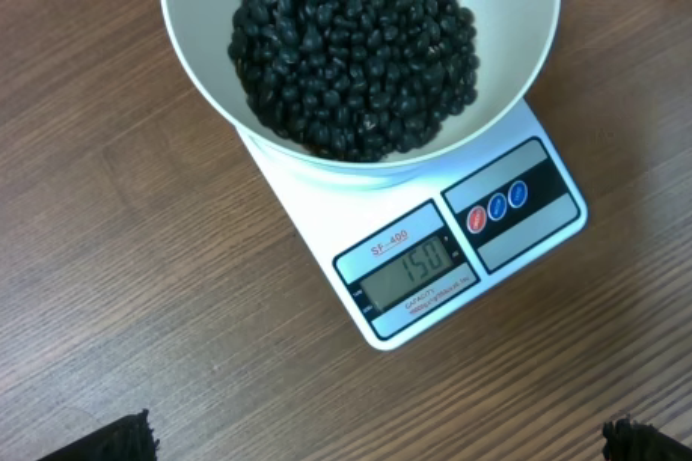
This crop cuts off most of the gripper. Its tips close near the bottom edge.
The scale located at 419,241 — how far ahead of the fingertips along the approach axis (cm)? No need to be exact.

19 centimeters.

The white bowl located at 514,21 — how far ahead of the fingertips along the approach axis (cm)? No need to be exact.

20 centimeters.

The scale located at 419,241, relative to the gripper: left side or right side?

Right.

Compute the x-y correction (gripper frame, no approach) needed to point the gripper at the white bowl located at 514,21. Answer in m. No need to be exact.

0.06 meters right, 0.08 meters up.

